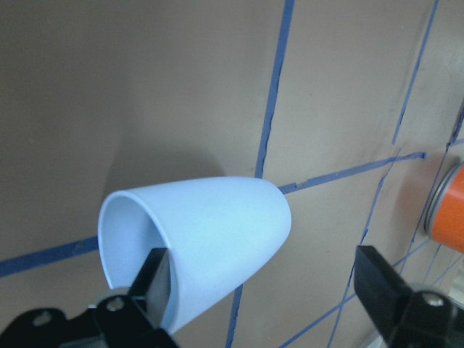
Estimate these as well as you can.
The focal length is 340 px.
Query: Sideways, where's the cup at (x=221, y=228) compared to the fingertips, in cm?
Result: left 2.0 centimeters
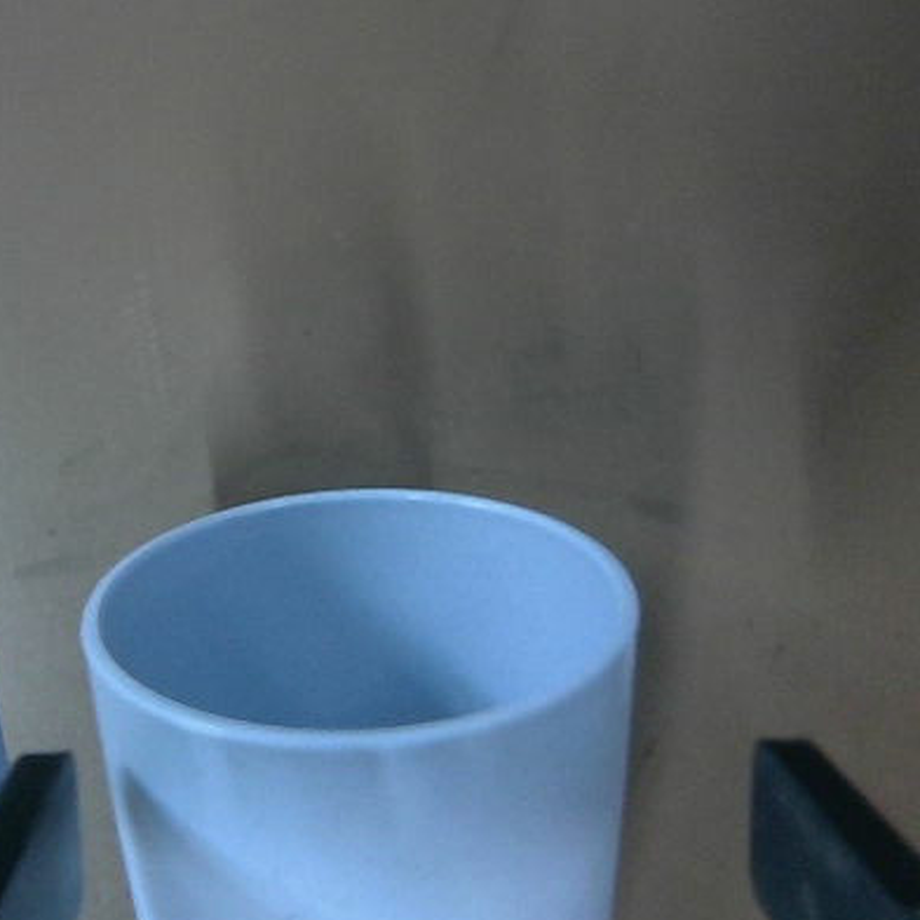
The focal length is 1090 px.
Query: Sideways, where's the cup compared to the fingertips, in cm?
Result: left 0.6 centimeters
